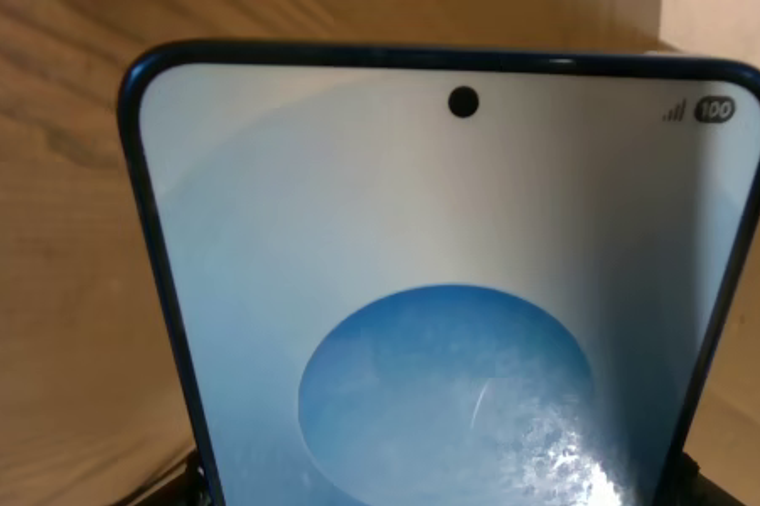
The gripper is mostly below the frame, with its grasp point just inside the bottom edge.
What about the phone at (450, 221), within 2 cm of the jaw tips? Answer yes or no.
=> no
